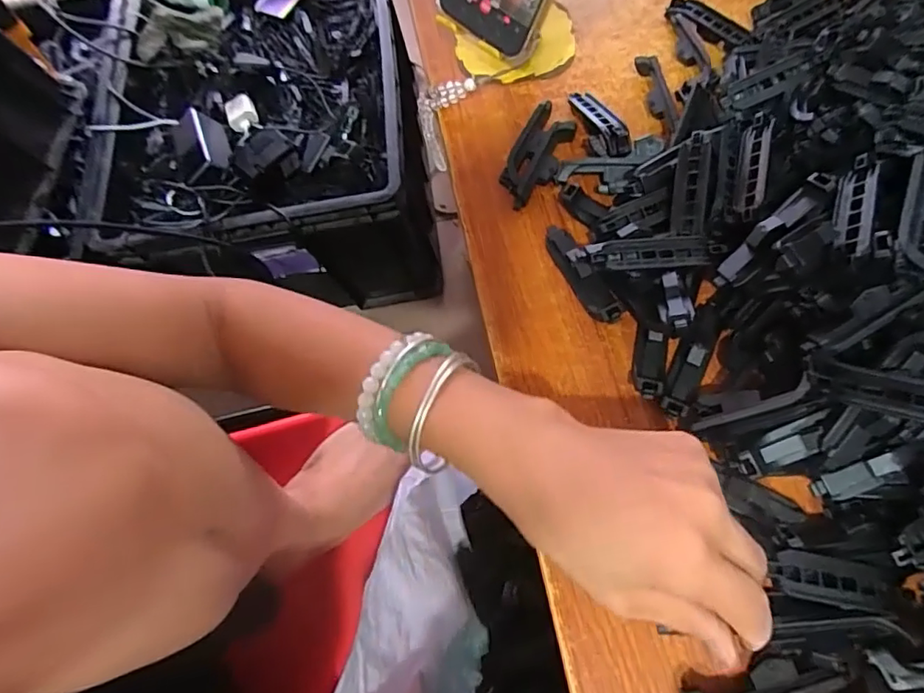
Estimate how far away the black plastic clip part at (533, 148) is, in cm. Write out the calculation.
Edges: (567, 119), (515, 209)
Real span ≈ 7.0 cm
Apparent span = √((567 − 515)² + (209 − 119)²) = 104 px
Focal length ≈ 550 px
Depth = focal length × real span ÷ apparent span = 550 × 7.0 ÷ 104 = 37.0 cm
